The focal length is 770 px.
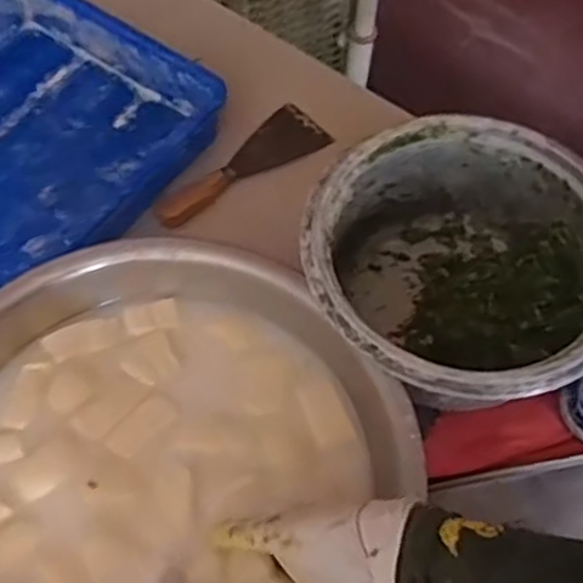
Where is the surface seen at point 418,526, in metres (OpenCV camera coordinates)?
(0.071, 0.131, 0.427)

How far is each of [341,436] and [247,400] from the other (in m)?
0.080

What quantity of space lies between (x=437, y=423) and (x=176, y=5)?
0.653 metres

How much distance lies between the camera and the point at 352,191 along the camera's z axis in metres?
0.674

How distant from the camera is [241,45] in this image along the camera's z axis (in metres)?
0.986

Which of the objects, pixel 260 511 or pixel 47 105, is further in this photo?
pixel 47 105

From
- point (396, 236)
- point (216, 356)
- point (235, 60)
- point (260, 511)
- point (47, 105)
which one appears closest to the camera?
point (260, 511)

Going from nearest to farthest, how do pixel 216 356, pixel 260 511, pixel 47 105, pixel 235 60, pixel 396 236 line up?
pixel 260 511 < pixel 216 356 < pixel 396 236 < pixel 47 105 < pixel 235 60

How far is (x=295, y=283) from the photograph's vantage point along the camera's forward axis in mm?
615

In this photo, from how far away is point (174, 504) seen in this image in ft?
1.898

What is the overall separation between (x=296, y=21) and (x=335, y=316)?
115.0 centimetres

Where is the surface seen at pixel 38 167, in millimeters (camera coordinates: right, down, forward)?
(-265, -130, 811)

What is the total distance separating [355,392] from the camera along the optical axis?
621 mm

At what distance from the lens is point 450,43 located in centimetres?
153.6

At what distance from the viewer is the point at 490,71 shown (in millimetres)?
1511

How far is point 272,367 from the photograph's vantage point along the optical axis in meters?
0.625

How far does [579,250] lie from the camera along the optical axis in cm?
67.9

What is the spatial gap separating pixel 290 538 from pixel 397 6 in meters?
1.332

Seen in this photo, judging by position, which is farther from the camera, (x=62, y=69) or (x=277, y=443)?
(x=62, y=69)

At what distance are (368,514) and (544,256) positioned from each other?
1.133 ft

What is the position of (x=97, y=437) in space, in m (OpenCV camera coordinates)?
(-0.154, 0.116, 0.601)

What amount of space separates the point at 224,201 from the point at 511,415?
0.351m

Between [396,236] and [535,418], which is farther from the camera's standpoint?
[396,236]
